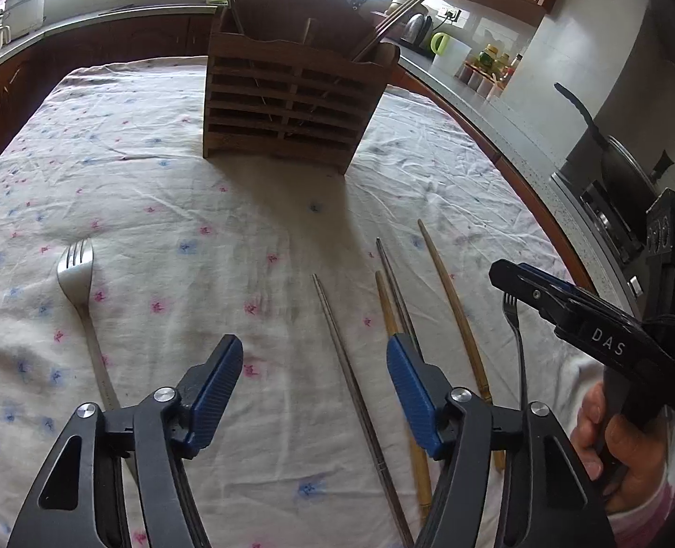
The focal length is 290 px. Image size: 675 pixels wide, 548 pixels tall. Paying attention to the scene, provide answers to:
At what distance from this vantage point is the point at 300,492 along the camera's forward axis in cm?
11.6

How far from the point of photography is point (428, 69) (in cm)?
71.7

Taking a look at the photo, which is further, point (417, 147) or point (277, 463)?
point (417, 147)

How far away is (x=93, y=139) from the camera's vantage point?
190 mm

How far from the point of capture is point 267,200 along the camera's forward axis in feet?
0.715

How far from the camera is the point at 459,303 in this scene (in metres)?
0.228

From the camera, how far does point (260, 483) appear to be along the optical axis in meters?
0.112

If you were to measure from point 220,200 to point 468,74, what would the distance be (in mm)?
1171

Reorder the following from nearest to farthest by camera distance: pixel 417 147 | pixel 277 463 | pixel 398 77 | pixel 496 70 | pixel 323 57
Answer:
1. pixel 277 463
2. pixel 323 57
3. pixel 417 147
4. pixel 398 77
5. pixel 496 70

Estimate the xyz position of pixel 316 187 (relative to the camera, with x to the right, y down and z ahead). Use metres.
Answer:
(-0.018, -0.077, 0.248)

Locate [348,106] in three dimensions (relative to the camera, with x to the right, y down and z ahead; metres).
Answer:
(0.012, -0.141, 0.215)

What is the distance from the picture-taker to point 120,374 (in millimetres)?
113

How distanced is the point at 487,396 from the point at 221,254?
217mm

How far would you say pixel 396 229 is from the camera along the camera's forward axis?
0.253 m

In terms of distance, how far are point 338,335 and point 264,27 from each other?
25.7 cm

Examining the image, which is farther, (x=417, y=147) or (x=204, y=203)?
(x=417, y=147)

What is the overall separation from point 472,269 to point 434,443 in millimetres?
229

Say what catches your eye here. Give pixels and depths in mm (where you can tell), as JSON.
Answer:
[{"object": "metal chopstick", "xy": [355, 392], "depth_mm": 158}, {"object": "black pan", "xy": [621, 167]}, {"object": "fork", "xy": [85, 304], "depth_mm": 117}, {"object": "flowered tablecloth", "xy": [147, 182], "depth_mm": 186}, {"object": "slatted wooden utensil holder", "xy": [294, 98], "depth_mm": 200}]
